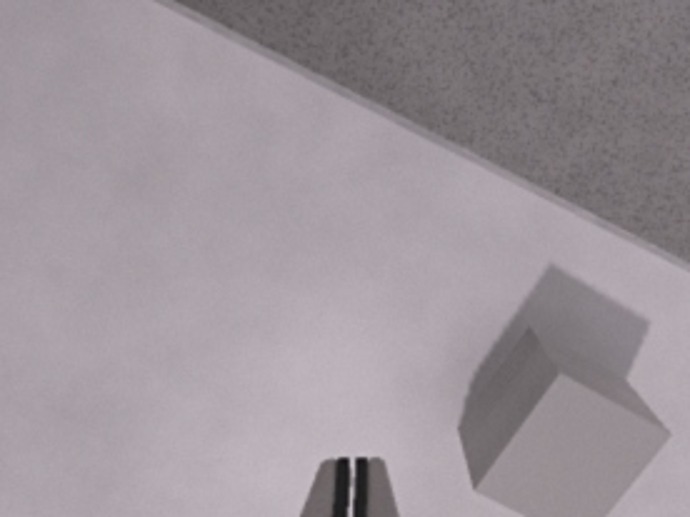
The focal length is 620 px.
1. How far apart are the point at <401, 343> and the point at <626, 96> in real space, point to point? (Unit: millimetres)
about 778 mm
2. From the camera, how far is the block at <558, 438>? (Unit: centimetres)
about 20.3 cm
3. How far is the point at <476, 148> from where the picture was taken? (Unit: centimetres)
about 89.0 cm
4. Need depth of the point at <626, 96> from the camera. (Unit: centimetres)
about 86.1 cm
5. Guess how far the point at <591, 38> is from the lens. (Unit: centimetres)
about 84.1 cm
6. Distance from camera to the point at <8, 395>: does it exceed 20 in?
no
